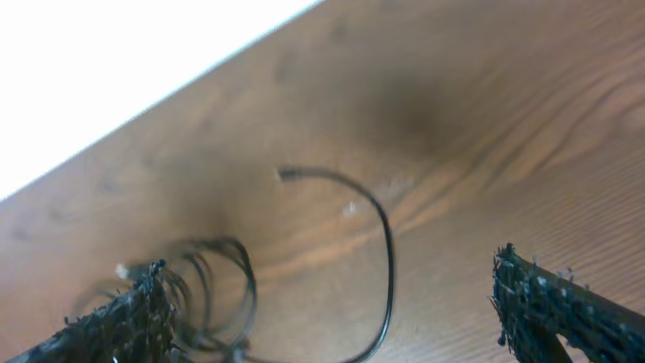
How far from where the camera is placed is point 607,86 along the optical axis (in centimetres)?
30.4

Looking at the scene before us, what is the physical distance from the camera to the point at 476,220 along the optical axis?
0.31 meters

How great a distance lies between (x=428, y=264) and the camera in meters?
0.31

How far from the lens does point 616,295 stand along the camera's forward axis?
259mm

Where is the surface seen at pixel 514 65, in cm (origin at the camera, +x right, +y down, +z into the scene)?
(20.4, -12.0, 34.0)

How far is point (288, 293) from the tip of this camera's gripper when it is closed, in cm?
27.6

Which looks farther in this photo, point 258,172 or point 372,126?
point 258,172

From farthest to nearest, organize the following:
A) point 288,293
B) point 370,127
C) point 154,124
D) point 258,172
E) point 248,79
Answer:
point 154,124
point 248,79
point 258,172
point 370,127
point 288,293

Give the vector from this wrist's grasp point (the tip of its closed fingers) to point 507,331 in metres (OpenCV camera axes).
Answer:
(0.046, 0.002, -0.016)

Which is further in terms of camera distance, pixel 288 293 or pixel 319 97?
pixel 319 97

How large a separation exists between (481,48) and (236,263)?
369 mm

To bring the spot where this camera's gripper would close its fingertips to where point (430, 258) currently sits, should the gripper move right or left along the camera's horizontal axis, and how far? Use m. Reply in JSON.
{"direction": "right", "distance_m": 0.107}

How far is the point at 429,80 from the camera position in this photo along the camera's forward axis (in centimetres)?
36.8

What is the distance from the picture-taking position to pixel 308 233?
36.6 cm

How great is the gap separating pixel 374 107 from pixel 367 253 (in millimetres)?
168

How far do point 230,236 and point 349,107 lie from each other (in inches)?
8.40

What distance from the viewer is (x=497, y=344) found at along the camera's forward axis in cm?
8.3

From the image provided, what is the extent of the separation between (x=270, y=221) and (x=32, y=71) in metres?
0.37

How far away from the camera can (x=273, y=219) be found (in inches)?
15.23

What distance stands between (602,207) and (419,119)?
0.18m

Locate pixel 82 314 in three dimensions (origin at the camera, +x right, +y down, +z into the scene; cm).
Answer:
(-32.8, 18.5, 44.8)

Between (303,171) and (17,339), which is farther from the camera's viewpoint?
(17,339)

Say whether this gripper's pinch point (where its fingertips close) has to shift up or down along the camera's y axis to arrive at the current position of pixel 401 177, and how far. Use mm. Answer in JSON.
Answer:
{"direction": "up", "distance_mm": 37}

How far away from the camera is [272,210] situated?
0.39 meters

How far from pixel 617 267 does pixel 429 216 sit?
0.493 ft

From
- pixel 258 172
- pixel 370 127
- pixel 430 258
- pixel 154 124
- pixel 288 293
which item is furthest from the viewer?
pixel 154 124

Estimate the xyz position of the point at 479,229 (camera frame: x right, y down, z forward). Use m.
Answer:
(0.150, 0.047, 0.307)
